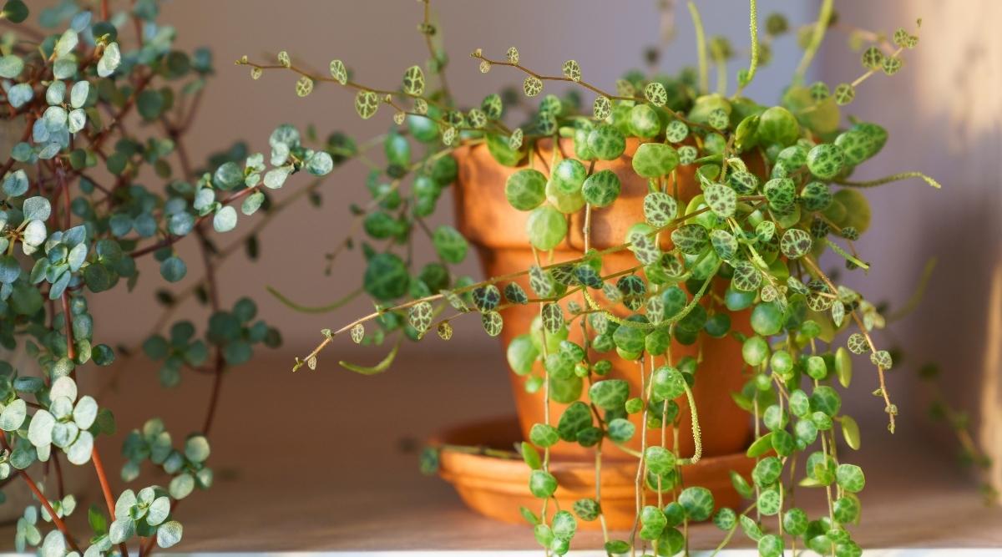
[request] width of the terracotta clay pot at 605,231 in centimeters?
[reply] 7.3 centimeters
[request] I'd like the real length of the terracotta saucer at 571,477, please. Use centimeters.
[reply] 8.3 centimeters
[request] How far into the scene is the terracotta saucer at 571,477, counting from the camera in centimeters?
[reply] 40.5 centimeters
